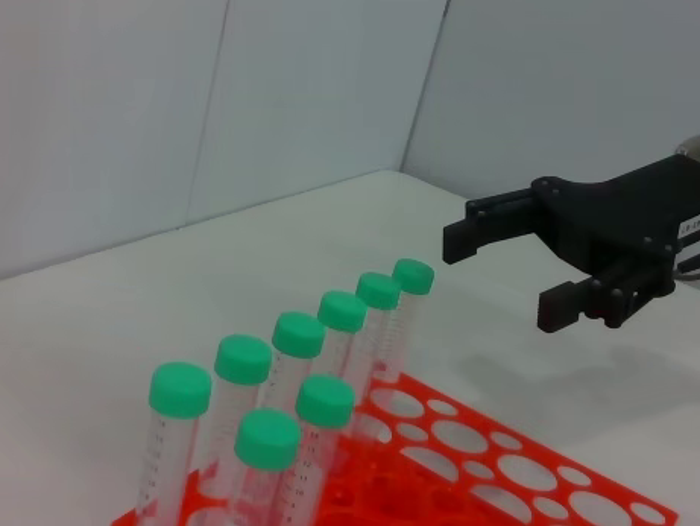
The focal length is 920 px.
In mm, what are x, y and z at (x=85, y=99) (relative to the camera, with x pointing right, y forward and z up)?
(-169, 588, 105)

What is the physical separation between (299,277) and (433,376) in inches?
5.59

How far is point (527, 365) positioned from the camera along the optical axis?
0.66 metres

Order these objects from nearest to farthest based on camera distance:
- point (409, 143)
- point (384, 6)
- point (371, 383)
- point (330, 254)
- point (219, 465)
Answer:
1. point (219, 465)
2. point (371, 383)
3. point (330, 254)
4. point (384, 6)
5. point (409, 143)

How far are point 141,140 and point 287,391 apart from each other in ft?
1.12

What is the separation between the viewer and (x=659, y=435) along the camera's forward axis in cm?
61.6

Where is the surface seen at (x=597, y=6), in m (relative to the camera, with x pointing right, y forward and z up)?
(0.245, 0.929, 0.254)

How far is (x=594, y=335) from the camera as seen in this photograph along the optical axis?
0.75m

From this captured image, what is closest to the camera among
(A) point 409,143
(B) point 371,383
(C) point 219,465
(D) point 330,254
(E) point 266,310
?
(C) point 219,465

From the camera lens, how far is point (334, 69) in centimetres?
84.6

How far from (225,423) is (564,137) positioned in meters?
0.73

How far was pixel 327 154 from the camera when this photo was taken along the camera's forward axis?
35.51 inches

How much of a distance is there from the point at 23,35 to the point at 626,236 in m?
0.35

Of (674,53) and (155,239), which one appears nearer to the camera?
(155,239)

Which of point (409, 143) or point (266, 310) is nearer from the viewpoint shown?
point (266, 310)

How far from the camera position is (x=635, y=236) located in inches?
18.16

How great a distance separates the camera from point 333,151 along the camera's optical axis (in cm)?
90.8

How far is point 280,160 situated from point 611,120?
1.154 feet

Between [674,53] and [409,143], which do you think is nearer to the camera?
[674,53]

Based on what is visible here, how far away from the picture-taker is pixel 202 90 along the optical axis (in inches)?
27.14

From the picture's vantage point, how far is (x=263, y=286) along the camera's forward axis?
659mm

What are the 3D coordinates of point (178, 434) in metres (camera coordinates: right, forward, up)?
(-0.054, 0.289, -0.053)

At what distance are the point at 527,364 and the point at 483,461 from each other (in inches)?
8.19
